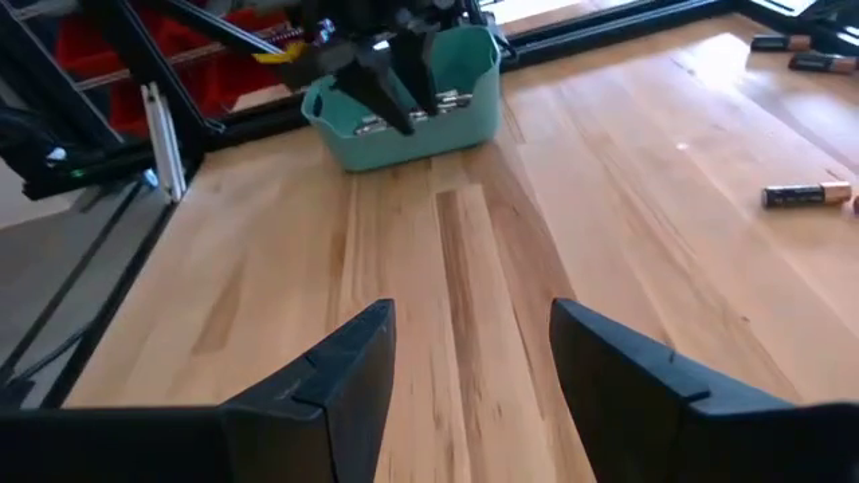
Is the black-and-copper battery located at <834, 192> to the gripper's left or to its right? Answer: right
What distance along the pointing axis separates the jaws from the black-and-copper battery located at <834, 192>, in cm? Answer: 19.3
